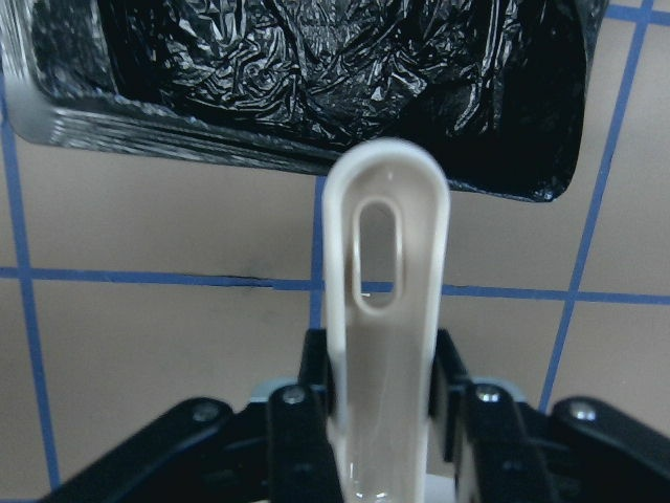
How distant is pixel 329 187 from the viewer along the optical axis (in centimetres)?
13.9

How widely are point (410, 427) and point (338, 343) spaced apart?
4.3 cm

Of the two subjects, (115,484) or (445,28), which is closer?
(115,484)

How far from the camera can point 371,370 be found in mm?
169

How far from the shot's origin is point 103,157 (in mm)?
376

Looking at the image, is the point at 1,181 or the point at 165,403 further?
the point at 165,403

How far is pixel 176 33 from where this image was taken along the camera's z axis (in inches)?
13.80

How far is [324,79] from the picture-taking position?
37.1 centimetres

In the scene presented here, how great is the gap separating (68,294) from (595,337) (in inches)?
18.75

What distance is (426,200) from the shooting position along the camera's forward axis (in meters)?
0.149

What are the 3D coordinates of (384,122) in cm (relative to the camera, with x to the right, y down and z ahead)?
(3.6, -10.1, 38.1)

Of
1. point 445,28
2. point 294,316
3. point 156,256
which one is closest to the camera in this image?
point 445,28

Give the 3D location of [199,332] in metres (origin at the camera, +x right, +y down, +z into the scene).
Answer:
(-0.120, 0.071, 0.415)

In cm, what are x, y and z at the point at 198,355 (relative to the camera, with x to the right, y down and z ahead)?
(-12.2, 9.1, 42.0)

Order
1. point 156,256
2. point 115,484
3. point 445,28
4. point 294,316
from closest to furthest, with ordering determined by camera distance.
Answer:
point 115,484 < point 445,28 < point 156,256 < point 294,316

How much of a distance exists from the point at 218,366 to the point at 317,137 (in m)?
0.214

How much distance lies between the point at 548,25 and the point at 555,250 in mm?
186

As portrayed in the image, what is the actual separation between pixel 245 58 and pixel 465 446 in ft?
1.091

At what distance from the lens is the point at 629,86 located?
402 mm

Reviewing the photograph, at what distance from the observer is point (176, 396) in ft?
1.412

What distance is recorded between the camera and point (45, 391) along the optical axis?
424 millimetres

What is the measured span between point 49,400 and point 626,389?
21.49 inches

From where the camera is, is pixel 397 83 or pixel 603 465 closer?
pixel 603 465
